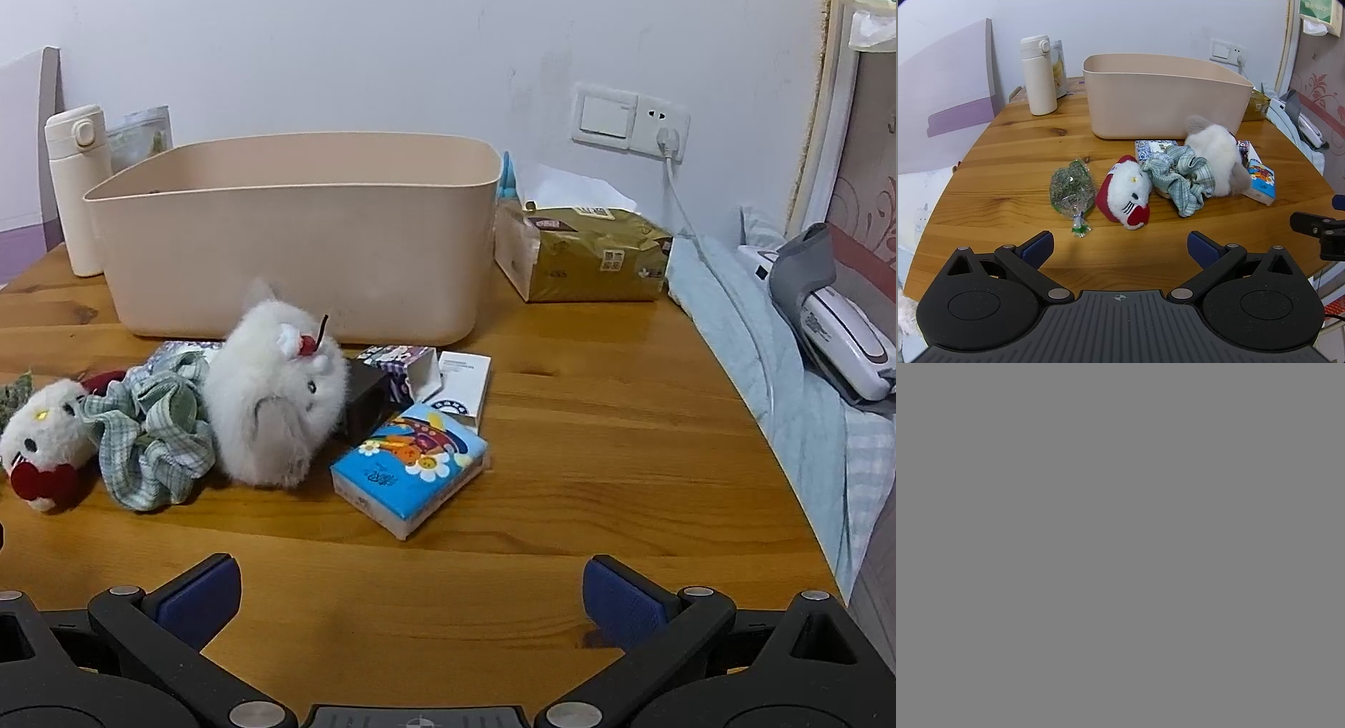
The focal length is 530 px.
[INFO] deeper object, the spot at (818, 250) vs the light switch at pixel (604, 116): light switch at pixel (604, 116)
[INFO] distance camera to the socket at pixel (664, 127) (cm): 68.8
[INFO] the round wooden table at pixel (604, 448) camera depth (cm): 29.9
